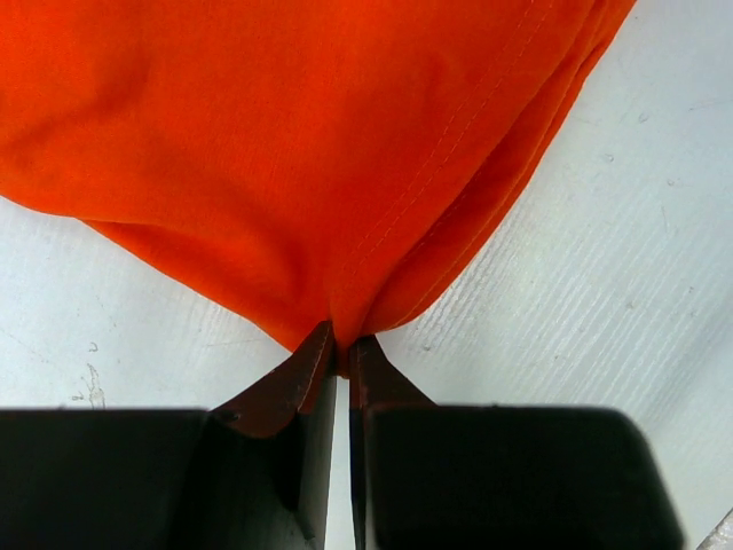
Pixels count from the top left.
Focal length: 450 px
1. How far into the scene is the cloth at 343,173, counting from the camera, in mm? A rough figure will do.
About 153 millimetres.
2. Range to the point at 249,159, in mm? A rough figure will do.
151 millimetres, roughly.
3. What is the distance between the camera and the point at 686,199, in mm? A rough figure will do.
The depth is 166 millimetres.
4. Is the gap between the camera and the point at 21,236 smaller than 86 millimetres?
no
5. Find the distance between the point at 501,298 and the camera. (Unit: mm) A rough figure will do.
Somewhere near 176 millimetres.
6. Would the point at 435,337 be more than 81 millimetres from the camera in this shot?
yes
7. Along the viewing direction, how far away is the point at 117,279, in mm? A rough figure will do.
Maybe 171 millimetres.
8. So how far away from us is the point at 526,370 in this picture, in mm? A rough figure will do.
Around 186 millimetres.
